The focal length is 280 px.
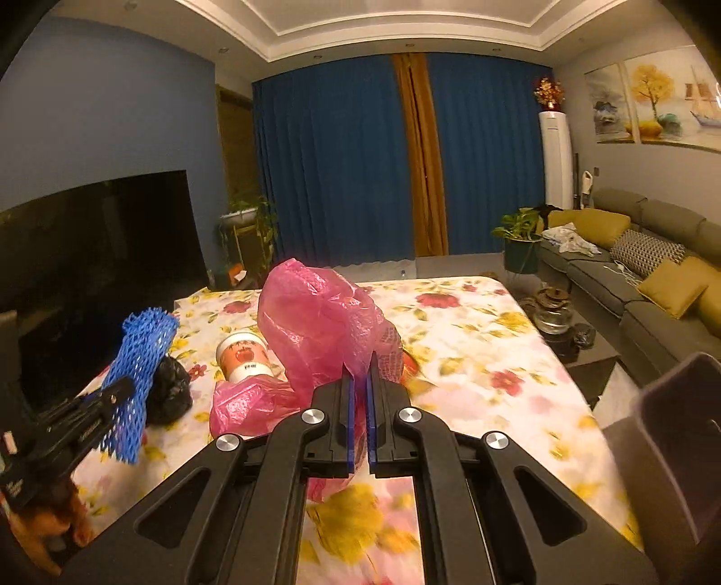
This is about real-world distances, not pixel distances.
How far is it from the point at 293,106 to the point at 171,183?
1.973 m

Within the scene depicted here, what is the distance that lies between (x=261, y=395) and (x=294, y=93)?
338.9 cm

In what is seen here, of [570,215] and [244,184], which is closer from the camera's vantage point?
[570,215]

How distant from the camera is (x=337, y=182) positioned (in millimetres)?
2873

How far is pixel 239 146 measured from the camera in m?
2.455

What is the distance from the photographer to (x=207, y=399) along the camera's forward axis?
0.310 meters

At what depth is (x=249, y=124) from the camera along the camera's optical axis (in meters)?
2.611

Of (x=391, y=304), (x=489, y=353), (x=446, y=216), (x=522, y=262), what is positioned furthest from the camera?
(x=446, y=216)

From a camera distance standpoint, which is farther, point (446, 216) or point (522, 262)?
point (446, 216)

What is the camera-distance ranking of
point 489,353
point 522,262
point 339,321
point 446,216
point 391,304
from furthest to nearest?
1. point 446,216
2. point 522,262
3. point 391,304
4. point 489,353
5. point 339,321

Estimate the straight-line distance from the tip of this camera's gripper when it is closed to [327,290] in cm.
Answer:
4.2

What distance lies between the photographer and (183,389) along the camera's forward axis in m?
0.283

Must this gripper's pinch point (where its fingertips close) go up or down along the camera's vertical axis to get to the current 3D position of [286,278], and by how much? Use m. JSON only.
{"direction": "up", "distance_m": 0.045}

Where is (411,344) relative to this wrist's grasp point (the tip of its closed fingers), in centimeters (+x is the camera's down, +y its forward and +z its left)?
(3.2, 25.5, -7.2)

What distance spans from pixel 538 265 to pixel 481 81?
2.581 metres

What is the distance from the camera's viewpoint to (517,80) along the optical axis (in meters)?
2.081

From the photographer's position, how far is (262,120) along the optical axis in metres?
2.638

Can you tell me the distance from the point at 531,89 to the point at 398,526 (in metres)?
3.758

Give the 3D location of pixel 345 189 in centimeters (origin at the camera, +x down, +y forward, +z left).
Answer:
(-115.5, 289.6, 14.4)

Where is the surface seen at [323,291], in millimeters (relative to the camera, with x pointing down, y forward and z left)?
(-2, 130, 17)

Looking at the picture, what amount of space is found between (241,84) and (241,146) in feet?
2.549

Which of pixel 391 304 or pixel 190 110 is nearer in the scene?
pixel 391 304

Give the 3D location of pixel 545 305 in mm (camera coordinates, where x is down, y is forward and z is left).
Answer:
(31, 713, -566)

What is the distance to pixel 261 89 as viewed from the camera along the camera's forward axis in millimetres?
2476

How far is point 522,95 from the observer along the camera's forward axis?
2147mm

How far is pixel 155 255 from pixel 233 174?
150.9 centimetres

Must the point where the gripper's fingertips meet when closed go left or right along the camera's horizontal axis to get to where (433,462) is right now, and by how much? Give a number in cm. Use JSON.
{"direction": "right", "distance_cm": 1.8}
